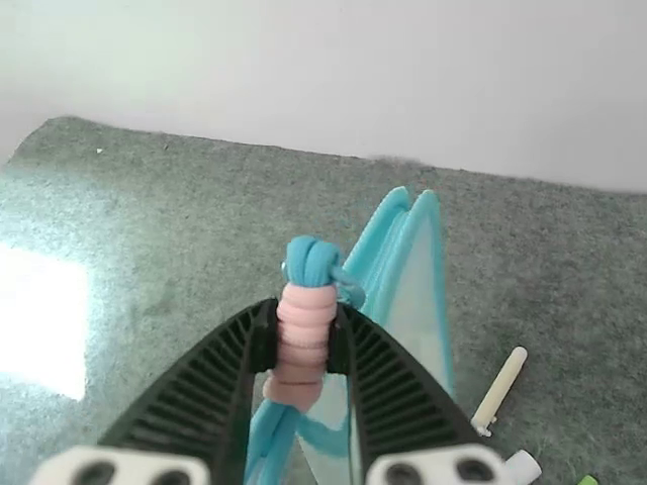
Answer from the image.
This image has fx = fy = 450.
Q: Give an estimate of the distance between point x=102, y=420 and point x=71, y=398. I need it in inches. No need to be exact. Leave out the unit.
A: 2
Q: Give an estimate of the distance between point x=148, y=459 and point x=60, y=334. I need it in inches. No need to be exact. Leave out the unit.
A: 19
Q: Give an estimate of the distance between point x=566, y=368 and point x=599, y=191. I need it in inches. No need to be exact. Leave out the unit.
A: 8
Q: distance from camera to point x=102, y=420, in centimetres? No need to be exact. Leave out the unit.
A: 42
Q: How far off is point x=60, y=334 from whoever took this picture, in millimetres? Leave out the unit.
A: 485
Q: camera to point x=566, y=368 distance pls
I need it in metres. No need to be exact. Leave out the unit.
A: 0.37
